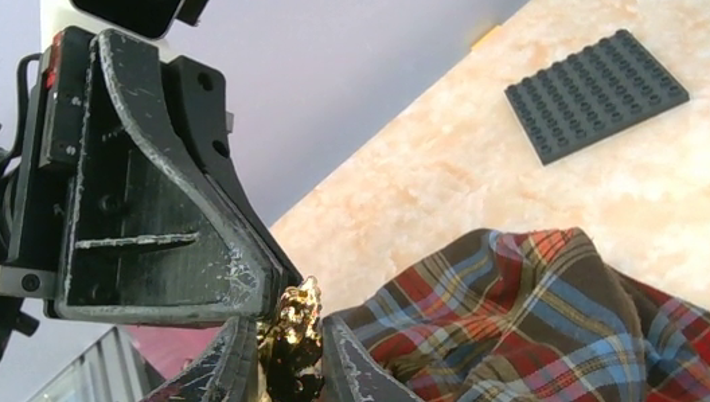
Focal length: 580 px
> what is distance between the spot at pixel (346, 342) and the spot at pixel (272, 199)
A. 107.2 cm B. 67.0 cm C. 274.1 cm D. 171.4 cm
B
> What's the z-distance of the brooch at pixel (291, 350) from the camera?
A. 13.5 cm B. 26.3 cm
A
> From the camera's point of view, which is nearer: the spot at pixel (361, 6) or the spot at pixel (93, 248)?
A. the spot at pixel (93, 248) B. the spot at pixel (361, 6)
A
> What's the depth to the spot at pixel (346, 342)?
A. 5.8 cm B. 52.4 cm C. 12.1 cm D. 25.2 cm
C
> is the spot at pixel (225, 257) more distant from the lens than the spot at pixel (272, 199)
A. Yes B. No
B
> Tell me the distance from the camera to the spot at pixel (261, 168).
A. 39.0 cm B. 20.2 cm C. 75.6 cm
C
> How far do you reckon the brooch at pixel (291, 350) is from the spot at pixel (93, 248)?
A. 4.2 cm B. 8.5 cm
B
> From where this photo was taken, how far away is the spot at pixel (500, 78)?
A. 39.4 cm B. 68.6 cm
B
